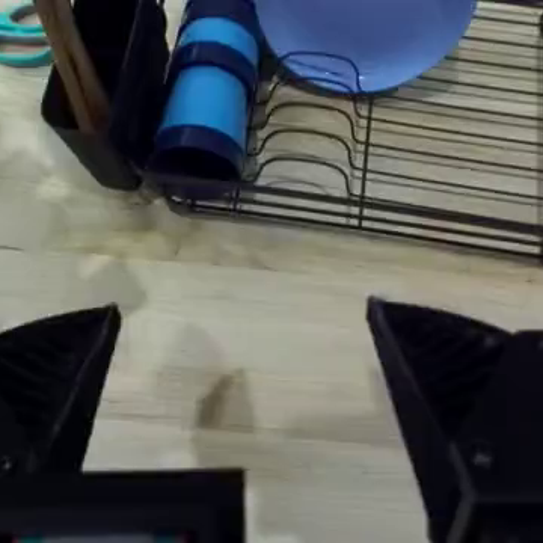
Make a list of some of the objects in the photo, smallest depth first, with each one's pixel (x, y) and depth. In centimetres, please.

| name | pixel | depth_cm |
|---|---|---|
| wooden utensil | [89, 103] | 41.0 |
| blue cup | [213, 70] | 44.6 |
| black utensil holder | [125, 39] | 46.4 |
| blue plate | [335, 46] | 49.8 |

